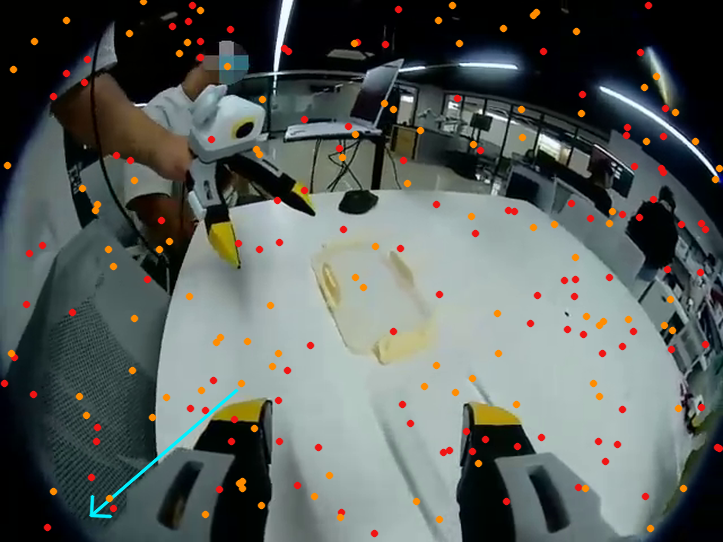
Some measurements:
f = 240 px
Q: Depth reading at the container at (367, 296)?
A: 11.6 inches.
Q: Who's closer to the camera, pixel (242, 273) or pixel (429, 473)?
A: Pixel (429, 473).
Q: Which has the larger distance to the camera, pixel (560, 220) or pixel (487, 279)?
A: Pixel (560, 220).
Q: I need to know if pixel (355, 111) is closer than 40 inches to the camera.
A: Yes.
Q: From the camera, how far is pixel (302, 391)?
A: 7.7 inches.
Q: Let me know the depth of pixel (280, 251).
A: 13.7 inches.
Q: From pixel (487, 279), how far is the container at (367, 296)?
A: 8.1 inches.
